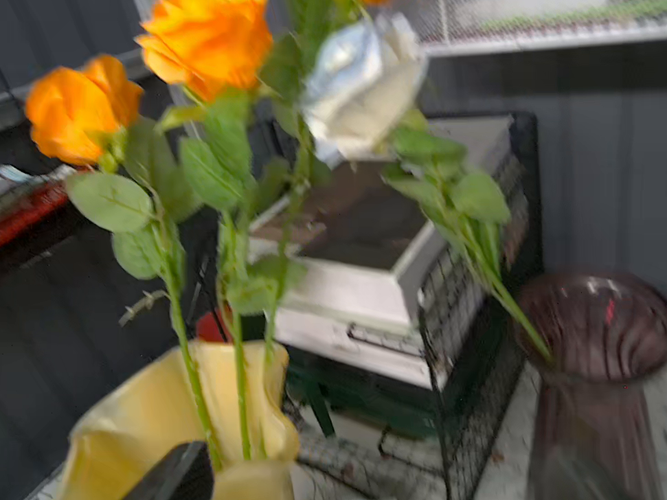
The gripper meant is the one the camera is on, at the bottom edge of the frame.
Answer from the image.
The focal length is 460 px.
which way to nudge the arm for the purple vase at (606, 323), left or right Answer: Right.
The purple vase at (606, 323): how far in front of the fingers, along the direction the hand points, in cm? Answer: About 18.4 centimetres.
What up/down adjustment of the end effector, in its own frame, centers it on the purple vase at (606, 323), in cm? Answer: Down 11.8 centimetres.
